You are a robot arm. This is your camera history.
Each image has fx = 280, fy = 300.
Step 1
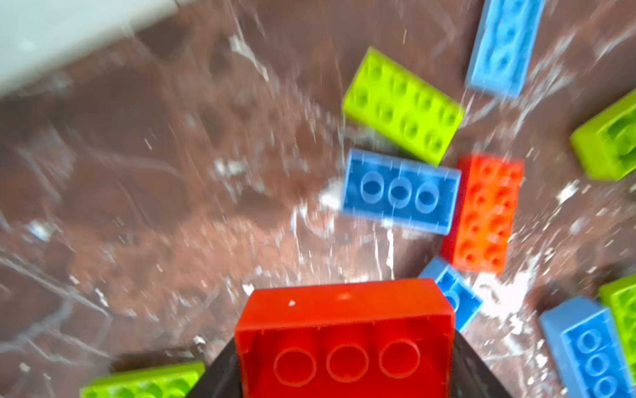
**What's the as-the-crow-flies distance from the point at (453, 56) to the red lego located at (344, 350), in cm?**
17.0

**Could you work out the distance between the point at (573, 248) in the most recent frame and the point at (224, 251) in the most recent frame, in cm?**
23.5

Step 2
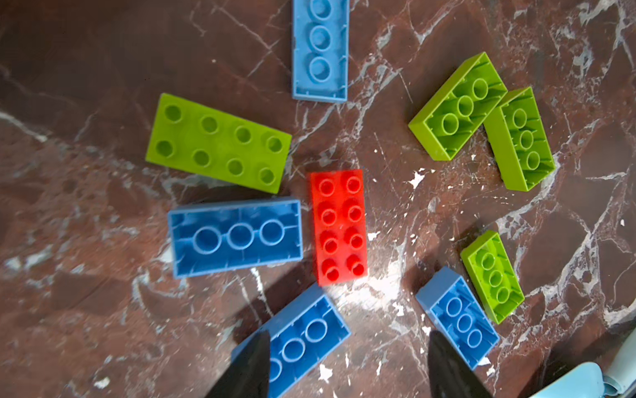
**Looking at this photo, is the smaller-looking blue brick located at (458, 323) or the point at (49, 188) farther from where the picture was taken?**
smaller-looking blue brick located at (458, 323)

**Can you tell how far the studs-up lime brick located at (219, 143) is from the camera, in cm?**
14.8

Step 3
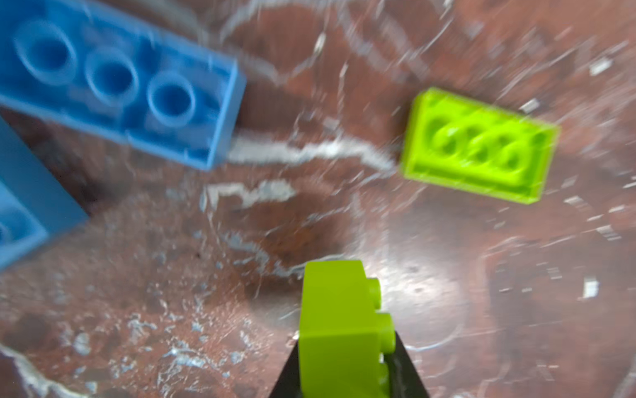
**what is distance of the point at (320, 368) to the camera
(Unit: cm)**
6.8

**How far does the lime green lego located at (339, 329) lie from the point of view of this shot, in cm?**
6.7

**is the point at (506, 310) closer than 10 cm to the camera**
No

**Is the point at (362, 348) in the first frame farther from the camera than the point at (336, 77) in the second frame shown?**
No

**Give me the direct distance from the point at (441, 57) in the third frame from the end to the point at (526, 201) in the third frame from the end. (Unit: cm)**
10.6

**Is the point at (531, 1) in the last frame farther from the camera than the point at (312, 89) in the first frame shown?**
No

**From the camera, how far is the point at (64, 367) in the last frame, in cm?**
12.8

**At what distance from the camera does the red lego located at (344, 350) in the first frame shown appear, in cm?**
8.8

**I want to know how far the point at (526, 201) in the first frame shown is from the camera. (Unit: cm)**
17.4

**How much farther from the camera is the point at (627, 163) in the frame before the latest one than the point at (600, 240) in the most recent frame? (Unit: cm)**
10.0

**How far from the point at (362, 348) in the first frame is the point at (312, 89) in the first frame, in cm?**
13.7

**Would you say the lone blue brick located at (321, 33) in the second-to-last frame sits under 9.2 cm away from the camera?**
No

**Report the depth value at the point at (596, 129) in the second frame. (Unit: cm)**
22.8

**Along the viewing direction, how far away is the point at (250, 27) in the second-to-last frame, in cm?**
16.1

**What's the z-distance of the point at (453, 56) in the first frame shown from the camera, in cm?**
16.6

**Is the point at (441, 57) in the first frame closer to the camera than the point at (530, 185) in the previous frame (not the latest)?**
Yes

